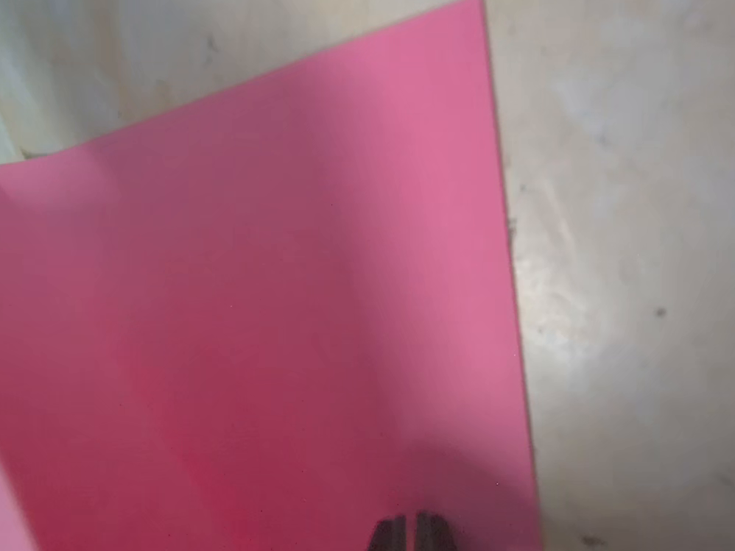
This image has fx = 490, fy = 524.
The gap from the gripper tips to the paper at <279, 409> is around 0.038 m.
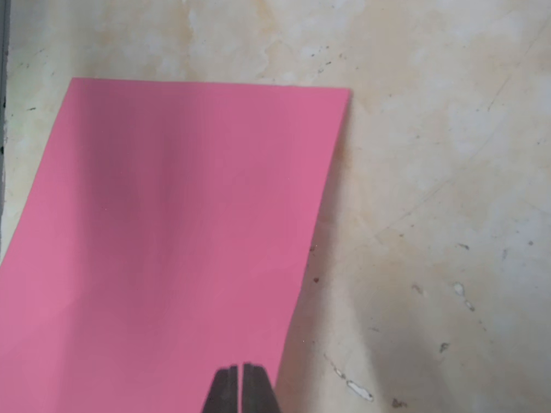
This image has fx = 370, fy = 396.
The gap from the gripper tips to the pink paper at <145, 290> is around 0.098 m.
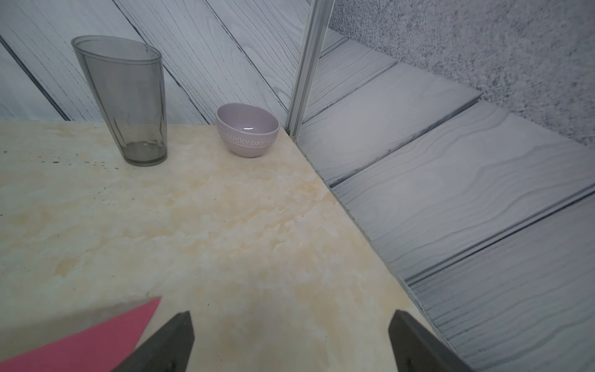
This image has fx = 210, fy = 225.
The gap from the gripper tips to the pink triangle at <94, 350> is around 0.181 m.
